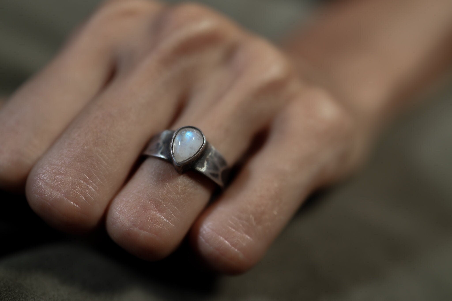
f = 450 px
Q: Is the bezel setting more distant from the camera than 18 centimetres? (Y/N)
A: N
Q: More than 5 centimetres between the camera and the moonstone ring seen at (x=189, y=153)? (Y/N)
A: Y
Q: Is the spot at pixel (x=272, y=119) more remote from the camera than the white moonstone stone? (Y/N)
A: Y
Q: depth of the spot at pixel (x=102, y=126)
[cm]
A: 11.4
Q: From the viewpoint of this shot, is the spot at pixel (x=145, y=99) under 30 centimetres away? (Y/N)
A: Y
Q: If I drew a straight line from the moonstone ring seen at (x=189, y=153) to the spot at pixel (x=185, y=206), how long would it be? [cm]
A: 1.4
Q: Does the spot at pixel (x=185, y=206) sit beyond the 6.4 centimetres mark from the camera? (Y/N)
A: Y
